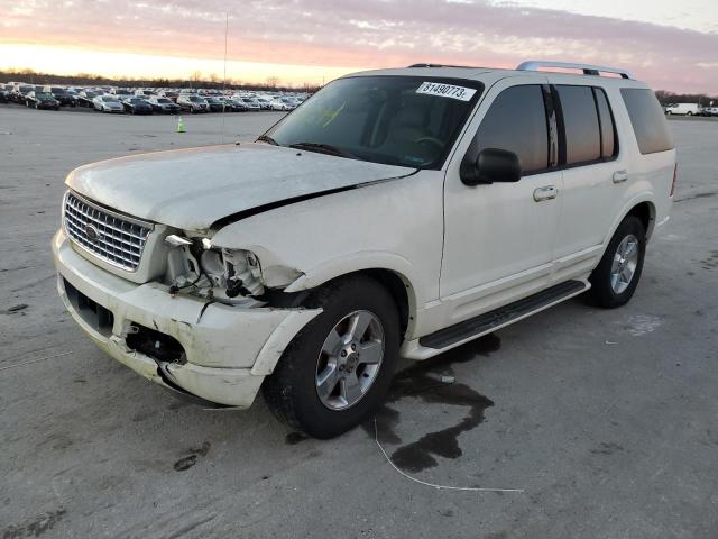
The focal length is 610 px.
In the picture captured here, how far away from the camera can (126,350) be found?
9.51 ft

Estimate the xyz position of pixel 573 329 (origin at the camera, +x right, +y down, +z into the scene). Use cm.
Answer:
(176, 49, 504)

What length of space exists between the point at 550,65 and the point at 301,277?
303 cm

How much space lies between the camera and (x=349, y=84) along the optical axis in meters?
4.50

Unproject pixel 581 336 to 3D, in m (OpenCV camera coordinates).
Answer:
(1.78, 0.53, 4.90)

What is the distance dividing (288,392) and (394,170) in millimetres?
1360

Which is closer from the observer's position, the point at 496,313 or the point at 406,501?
the point at 406,501

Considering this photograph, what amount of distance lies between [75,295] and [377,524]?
202cm

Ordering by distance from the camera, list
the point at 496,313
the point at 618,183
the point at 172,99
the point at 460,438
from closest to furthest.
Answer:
the point at 460,438 < the point at 496,313 < the point at 618,183 < the point at 172,99

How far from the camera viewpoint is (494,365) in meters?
4.27

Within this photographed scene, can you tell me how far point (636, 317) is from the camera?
5391 millimetres

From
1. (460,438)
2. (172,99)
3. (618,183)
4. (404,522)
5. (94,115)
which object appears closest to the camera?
(404,522)

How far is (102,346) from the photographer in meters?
3.07

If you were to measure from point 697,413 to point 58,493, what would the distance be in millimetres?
3541

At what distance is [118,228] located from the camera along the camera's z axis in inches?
119

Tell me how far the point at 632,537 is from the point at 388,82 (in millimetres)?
3068

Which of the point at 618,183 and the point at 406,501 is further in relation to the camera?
the point at 618,183

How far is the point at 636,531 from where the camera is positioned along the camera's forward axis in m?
2.67

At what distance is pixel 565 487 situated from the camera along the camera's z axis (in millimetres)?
2945

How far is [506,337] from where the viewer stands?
4.80 m

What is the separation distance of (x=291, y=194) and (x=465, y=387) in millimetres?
1806

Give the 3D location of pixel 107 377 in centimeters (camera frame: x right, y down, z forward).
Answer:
(-155, 67, 377)

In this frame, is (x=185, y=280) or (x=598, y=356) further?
(x=598, y=356)
